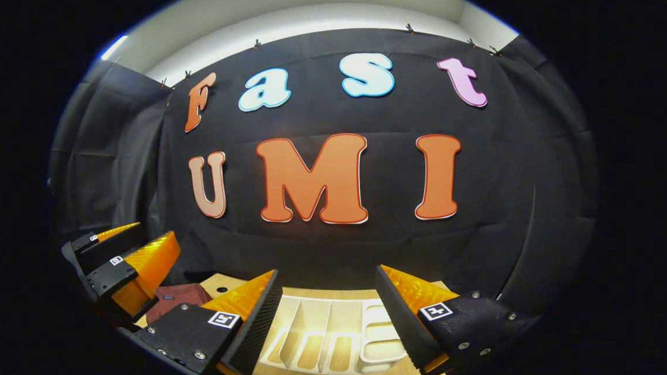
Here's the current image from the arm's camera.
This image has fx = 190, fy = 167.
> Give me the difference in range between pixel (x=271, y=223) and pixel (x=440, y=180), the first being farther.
About 11.0 cm.
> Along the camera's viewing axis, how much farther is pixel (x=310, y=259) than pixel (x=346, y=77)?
About 9.1 cm.
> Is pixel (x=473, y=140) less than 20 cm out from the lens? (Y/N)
N.
